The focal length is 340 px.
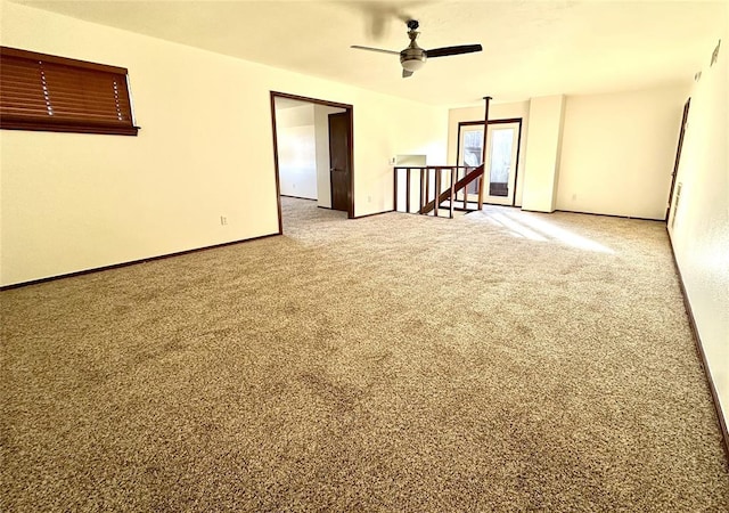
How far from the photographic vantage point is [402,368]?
1.89m

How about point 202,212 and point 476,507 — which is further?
point 202,212

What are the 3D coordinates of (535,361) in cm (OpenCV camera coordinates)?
(97, 60, 195)

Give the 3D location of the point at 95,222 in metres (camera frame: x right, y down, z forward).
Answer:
(-2.76, -0.34, 3.52)

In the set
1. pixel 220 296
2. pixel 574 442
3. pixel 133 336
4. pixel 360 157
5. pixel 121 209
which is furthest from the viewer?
pixel 360 157

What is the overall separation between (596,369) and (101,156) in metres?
4.55

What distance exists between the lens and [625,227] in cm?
573

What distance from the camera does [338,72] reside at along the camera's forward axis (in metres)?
4.95

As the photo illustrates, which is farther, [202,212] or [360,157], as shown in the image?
[360,157]

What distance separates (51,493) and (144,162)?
3434 millimetres

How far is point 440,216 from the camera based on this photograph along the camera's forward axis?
6.87 m

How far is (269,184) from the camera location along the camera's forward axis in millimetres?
5020

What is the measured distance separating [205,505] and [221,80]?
14.7ft

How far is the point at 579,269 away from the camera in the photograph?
3.55 m

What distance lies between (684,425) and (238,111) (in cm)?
499

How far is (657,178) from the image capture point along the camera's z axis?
6.23 m

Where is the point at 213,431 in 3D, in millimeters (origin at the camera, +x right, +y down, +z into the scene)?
(-647, 749, 1477)

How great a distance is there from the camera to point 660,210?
6328mm

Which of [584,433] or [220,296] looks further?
[220,296]

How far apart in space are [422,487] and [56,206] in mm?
3965

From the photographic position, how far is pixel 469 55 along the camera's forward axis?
4.08m

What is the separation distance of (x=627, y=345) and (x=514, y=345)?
0.69m

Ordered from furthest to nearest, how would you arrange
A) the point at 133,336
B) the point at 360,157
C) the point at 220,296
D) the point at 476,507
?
the point at 360,157 > the point at 220,296 > the point at 133,336 > the point at 476,507
